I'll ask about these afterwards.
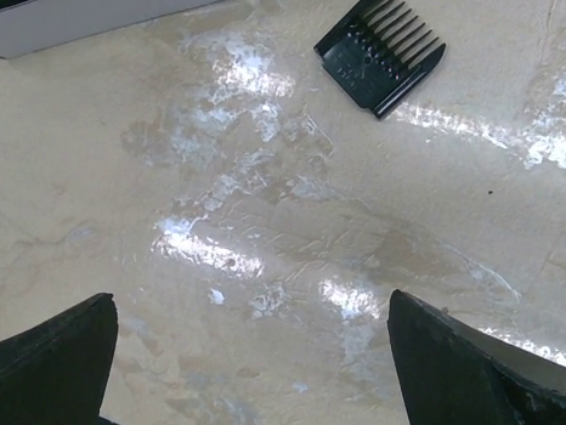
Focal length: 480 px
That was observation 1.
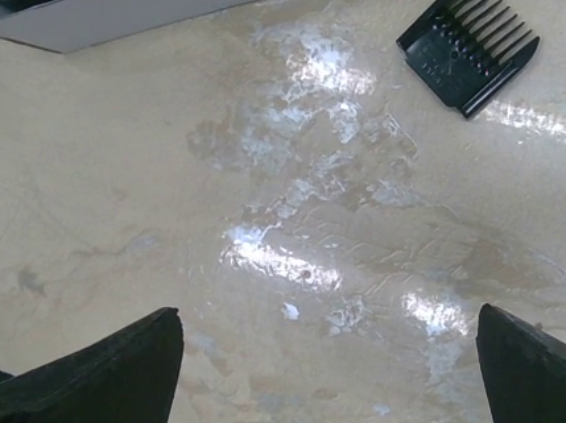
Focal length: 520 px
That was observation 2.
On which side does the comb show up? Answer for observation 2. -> Right.
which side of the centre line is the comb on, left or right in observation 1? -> Right.
